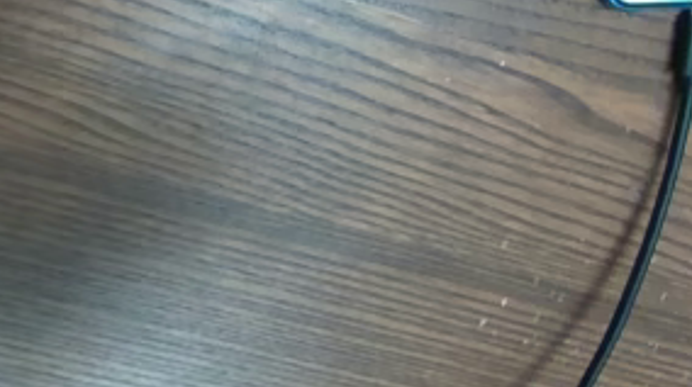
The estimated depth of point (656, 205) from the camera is 30.3 cm.
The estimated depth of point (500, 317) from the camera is 30.6 cm.
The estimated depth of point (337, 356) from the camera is 29.2 cm.
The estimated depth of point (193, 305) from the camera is 27.2 cm.
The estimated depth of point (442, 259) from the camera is 29.3 cm.
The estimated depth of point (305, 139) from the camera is 26.7 cm.
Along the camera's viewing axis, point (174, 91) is 25.1 cm out.
